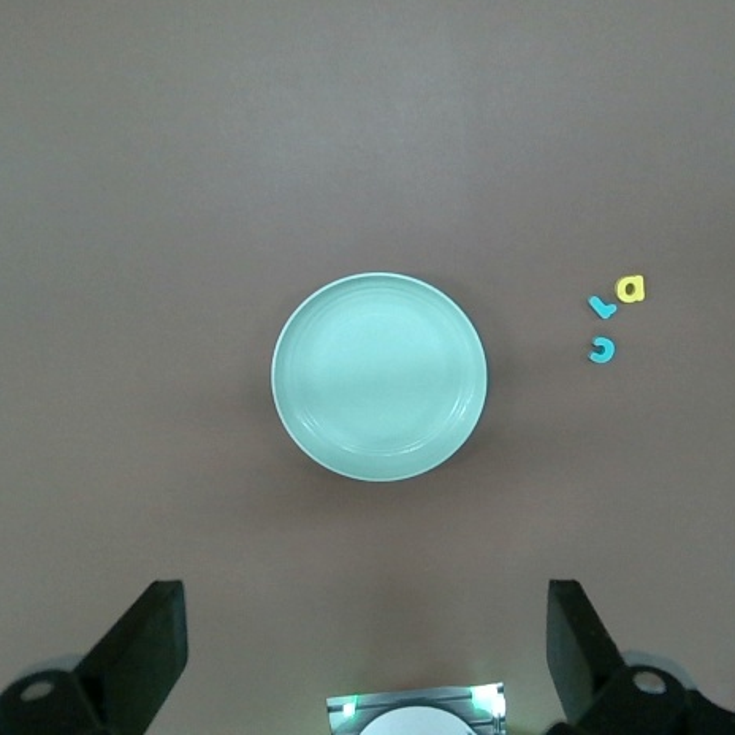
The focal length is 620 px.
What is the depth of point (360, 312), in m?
0.572
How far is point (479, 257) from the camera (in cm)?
56.7
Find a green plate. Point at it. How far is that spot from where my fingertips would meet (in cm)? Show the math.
Where the fingertips would meet: at (368, 593), depth ≈ 16.4 cm
Green plate: at (379, 377), depth ≈ 58.7 cm
Ahead = object depth - fingertip depth = 58.7 - 16.4 = 42.3 cm
Right of the fingertips ≈ -1.6 cm
Down from the fingertips ≈ -4.7 cm
Total distance = √(ahead² + right² + down²) = √(42.3² + (-1.6)² + (-4.7)²) = 42.6 cm
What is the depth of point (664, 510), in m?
0.629
